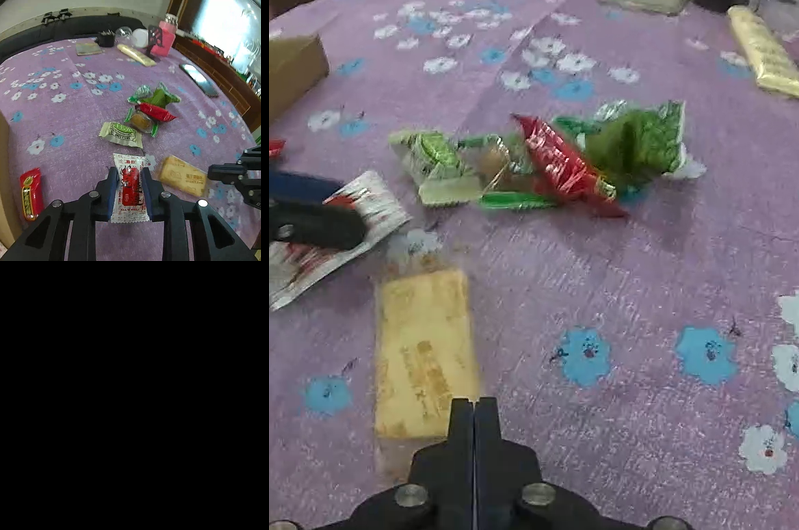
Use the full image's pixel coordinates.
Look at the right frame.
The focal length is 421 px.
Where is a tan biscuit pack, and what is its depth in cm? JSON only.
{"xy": [425, 344], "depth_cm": 14.8}
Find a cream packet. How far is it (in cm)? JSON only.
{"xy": [770, 57], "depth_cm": 22.6}
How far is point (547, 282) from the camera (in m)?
0.165
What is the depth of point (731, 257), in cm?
15.7
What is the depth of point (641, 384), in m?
0.137
